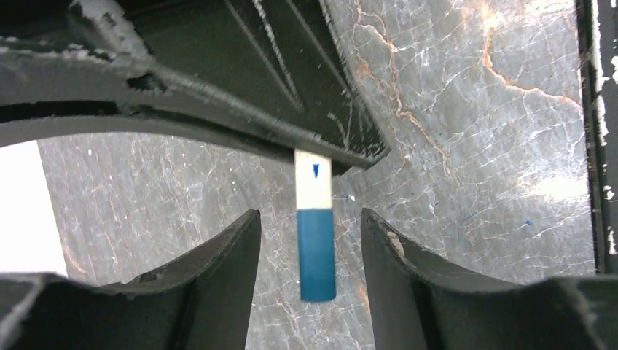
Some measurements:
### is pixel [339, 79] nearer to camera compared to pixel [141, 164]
Yes.

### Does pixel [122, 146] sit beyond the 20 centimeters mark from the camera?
Yes.

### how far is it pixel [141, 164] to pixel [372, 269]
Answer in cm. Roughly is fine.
About 37 centimeters.

